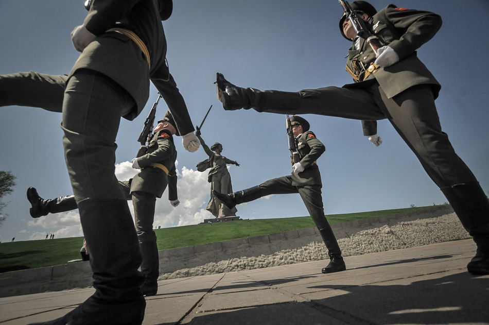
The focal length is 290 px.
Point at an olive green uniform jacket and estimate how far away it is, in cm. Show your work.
Pixel: (404, 46)
Opposite edges: (364, 133), (415, 10)
Span in the image = √((415 − 364)² + (133 − 10)²) = 133 px
Real span ≈ 66.3 cm
Depth = focal length × real span / span in the image = 290 × 66.3 / 133 = 144.6 cm
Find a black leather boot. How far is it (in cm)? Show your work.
Pixel: (256, 98)
Opposite edges: (217, 91), (299, 105)
Span in the image = √((299 − 217)² + (105 − 91)²) = 83 px
Real span ≈ 38.9 cm
Depth = focal length × real span / span in the image = 290 × 38.9 / 83 = 135.9 cm
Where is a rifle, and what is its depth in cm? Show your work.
Pixel: (147, 130)
Opposite edges: (138, 157), (159, 92)
Span in the image = √((159 − 138)² + (157 − 92)²) = 68 px
Real span ≈ 71.7 cm
Depth = focal length × real span / span in the image = 290 × 71.7 / 68 = 305.8 cm
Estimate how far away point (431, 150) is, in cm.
128.8
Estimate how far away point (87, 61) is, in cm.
102.3
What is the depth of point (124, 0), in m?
1.072
